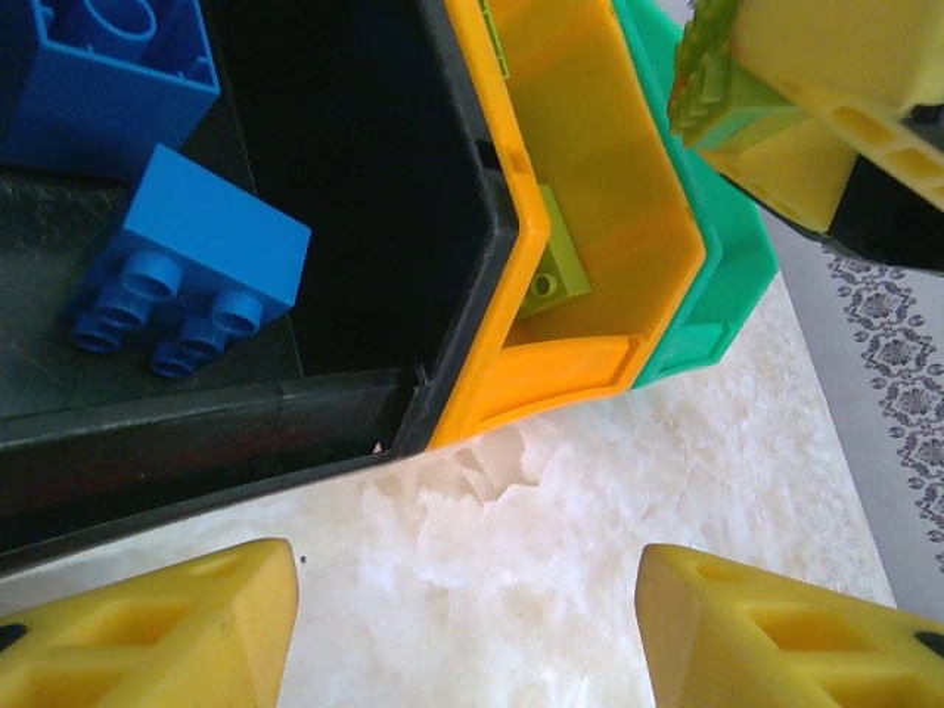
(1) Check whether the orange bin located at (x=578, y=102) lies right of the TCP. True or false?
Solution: True
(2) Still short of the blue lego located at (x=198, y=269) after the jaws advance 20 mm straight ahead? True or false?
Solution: True
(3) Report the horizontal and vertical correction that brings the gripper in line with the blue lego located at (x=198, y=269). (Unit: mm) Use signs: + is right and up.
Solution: (-49, +40)
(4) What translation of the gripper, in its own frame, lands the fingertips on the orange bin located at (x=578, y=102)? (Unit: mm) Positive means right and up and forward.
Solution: (+45, +63, +187)
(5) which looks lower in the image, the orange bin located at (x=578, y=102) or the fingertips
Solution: The fingertips
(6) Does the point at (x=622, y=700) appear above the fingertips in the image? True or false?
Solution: False
